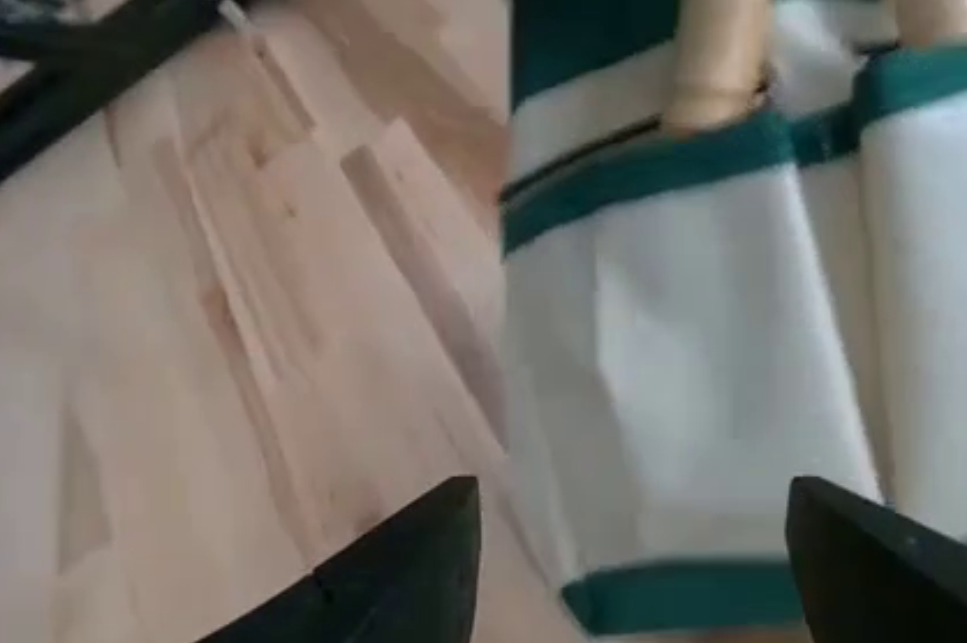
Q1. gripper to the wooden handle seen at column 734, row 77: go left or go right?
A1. Right.

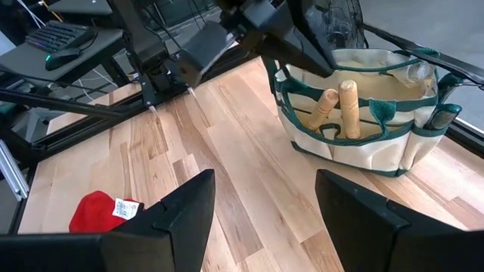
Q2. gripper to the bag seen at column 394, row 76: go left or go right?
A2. Right.

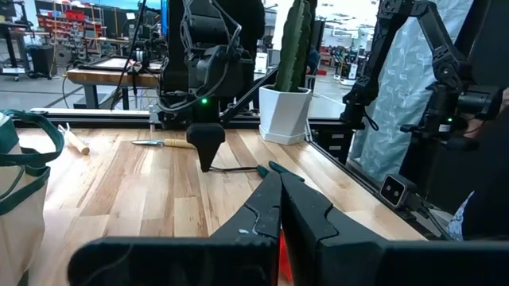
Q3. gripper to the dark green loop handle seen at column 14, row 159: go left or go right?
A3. Left.

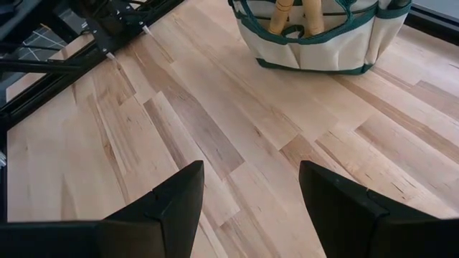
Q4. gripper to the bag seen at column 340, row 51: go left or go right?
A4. Right.

